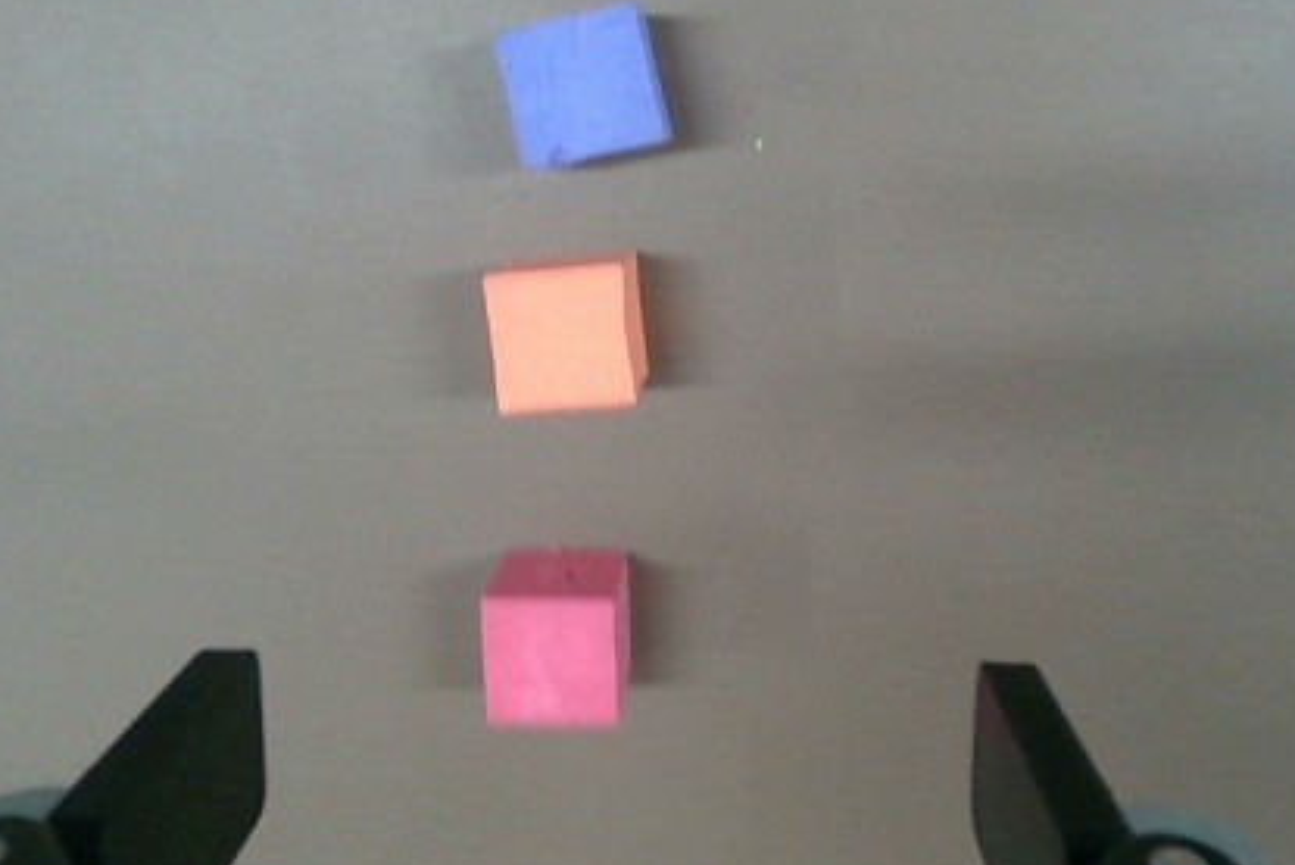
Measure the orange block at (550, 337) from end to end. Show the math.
Real span ≈ 6.5 cm
Edge pixels: (492, 343), (645, 328)
Span in the image = √((645 - 492)² + (343 - 328)²) = 154 px
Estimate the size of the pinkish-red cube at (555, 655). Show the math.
Real span ≈ 8.1 cm
Edge pixels: (555, 548), (555, 726)
Span in the image = 726 - 548 = 178 px
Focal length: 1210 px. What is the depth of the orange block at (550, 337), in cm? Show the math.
Distance = focal length × real span / span in the image = 1210 × 6.5 / 154 = 51.1 cm
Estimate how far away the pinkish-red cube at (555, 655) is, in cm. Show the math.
Distance = focal length × real span / span in the image = 1210 × 8.1 / 178 = 55.1 cm
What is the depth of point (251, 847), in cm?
61.8
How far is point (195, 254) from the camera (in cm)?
57.7
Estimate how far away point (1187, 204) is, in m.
0.558
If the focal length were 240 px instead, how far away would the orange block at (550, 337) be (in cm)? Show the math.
Distance = focal length × real span / span in the image = 240 × 6.5 / 154 = 10.1 cm
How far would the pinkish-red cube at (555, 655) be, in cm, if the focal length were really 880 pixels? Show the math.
Distance = focal length × real span / span in the image = 880 × 8.1 / 178 = 40.0 cm
